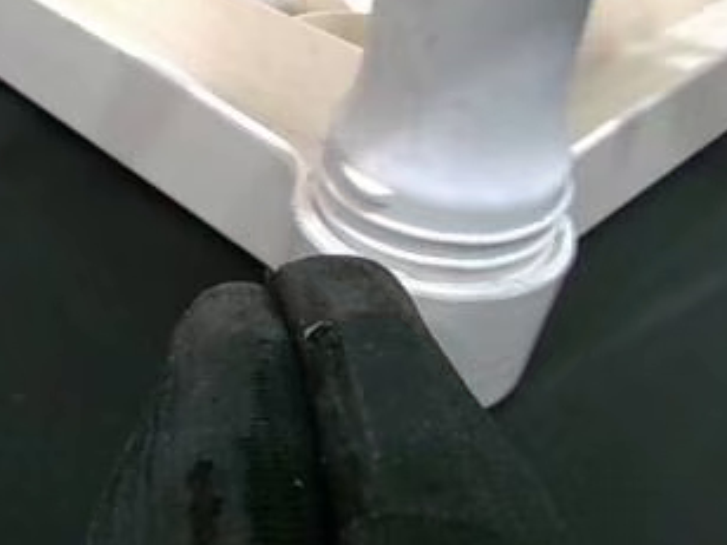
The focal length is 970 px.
Pixel (567, 71) to pixel (459, 517), how far? Give it in inches. Roughly is fine. Answer: 4 in
How far does the camera sit from pixel (5, 406)? Give it in inches. Roughly is fine. Answer: 7 in
I wonder if pixel (633, 513) is further away from the camera than pixel (459, 517). Yes or no? Answer: yes
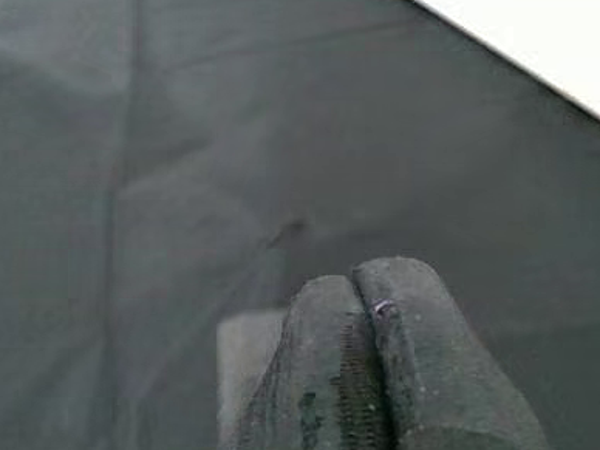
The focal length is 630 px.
Pixel (532, 351) to pixel (421, 373), how far? Give it in inches. Roughly is fine. Answer: 6 in
How far does the camera sit from pixel (163, 378)? Give it in inches. Roughly is fine. Answer: 9 in
I wonder if pixel (316, 107) is further away from the camera than pixel (421, 373). Yes or no? Answer: yes
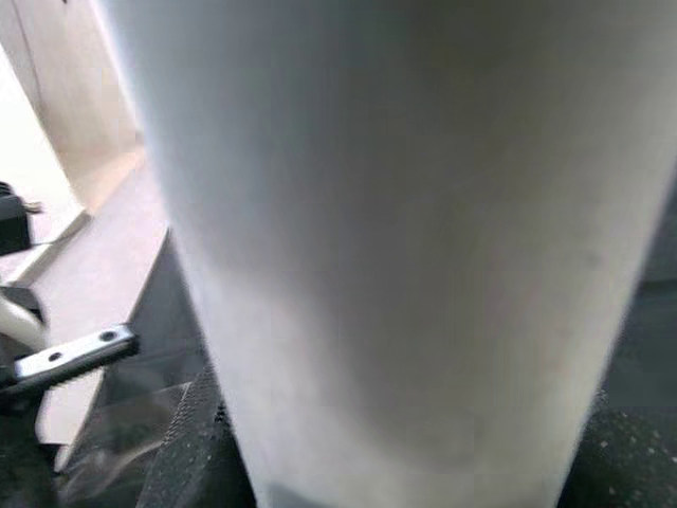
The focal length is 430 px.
Pixel (385, 258) to pixel (268, 490), how far? Give it in inches. Roughly is fine. Answer: 2 in
How far does the camera sit from pixel (307, 227)? Give it in inches. Roughly is fine. Answer: 2 in
I wonder if pixel (254, 48) is further away from the camera than pixel (268, 490). Yes or no? Answer: no
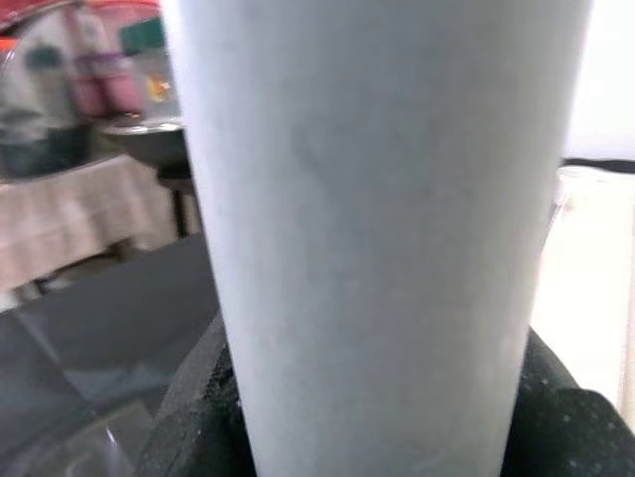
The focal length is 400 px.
Pixel (61, 61) to pixel (113, 390), how far? Give it in inches. Roughly is fine. Answer: 28 in
How far does the camera sit from pixel (35, 364)? Give it in inches. Roughly is fine. Answer: 12 in
I wonder if pixel (320, 381) is further away from the camera than pixel (6, 243). Yes or no? Answer: no
